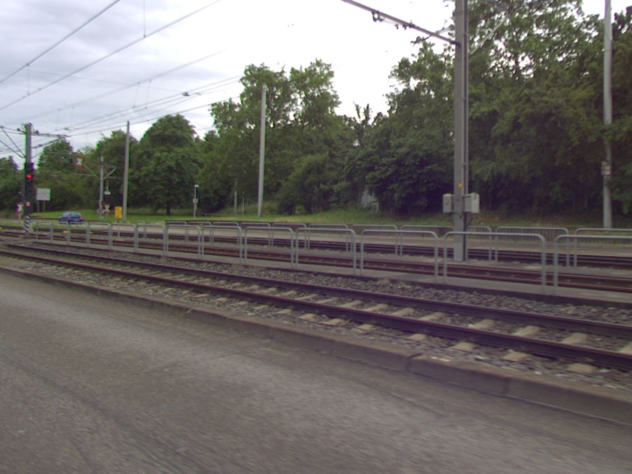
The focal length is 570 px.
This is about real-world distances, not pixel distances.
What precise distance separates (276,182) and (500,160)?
29.3 meters

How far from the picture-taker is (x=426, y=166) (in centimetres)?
3140

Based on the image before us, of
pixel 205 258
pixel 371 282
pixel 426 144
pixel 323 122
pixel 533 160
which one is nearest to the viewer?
pixel 371 282

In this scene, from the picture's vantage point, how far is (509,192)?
29.5 metres

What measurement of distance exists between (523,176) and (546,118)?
19.4 ft

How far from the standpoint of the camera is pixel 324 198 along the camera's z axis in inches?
1990

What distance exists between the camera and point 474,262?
13655 mm

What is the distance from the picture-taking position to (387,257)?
1538 centimetres

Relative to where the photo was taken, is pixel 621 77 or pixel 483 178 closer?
pixel 621 77

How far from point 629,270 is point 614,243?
11417 mm

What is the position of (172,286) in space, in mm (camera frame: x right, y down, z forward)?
(-2476, 830, 10535)

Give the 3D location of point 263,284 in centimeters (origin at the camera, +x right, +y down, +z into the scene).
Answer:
(-100, 91, 1168)

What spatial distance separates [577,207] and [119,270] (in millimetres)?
20867

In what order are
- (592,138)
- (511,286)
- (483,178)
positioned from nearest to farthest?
1. (511,286)
2. (592,138)
3. (483,178)

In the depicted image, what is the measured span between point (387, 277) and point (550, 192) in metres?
17.9

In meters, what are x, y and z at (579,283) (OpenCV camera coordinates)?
(4.60, 0.80, 9.55)

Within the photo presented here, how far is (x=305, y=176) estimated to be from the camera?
45603 millimetres

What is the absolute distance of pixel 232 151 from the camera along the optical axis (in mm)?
55018

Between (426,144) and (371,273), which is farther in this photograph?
(426,144)

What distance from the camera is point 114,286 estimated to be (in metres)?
9.80

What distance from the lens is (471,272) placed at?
37.0 feet

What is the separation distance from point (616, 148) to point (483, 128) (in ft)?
22.7

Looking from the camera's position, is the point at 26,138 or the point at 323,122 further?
the point at 323,122
